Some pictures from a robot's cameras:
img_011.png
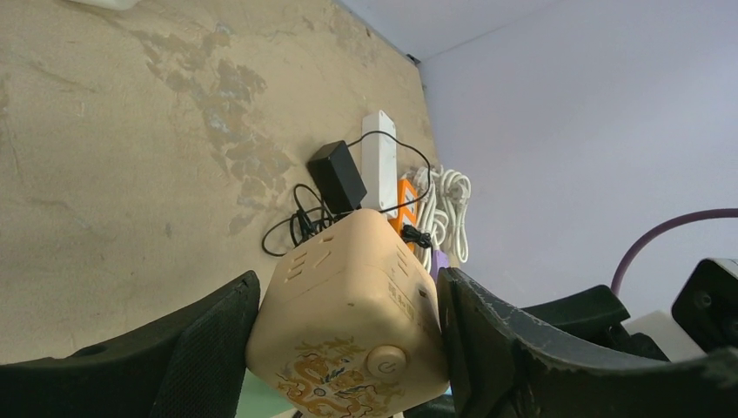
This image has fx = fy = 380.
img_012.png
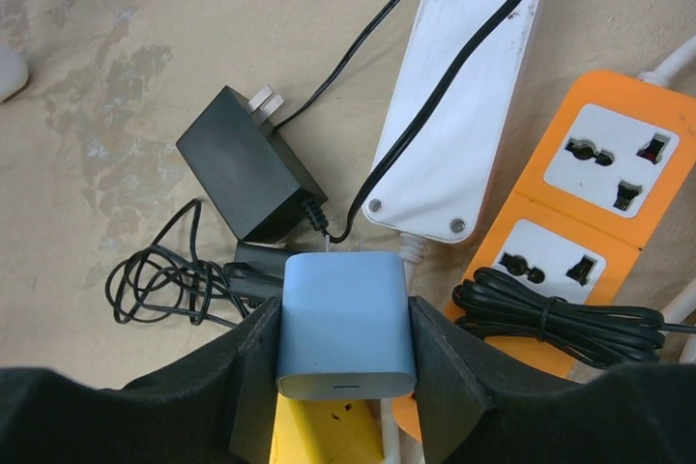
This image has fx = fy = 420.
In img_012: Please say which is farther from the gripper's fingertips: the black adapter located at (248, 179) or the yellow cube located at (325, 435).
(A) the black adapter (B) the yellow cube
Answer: A
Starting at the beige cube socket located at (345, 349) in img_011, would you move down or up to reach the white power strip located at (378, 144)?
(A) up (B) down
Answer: A
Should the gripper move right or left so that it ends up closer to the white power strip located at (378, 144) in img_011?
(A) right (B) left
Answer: A
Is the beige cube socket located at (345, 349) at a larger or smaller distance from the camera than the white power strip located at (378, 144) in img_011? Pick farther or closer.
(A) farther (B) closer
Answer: B
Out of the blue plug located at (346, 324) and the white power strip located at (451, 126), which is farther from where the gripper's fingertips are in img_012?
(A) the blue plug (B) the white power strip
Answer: B
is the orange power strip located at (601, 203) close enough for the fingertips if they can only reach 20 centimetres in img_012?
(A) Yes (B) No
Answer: A
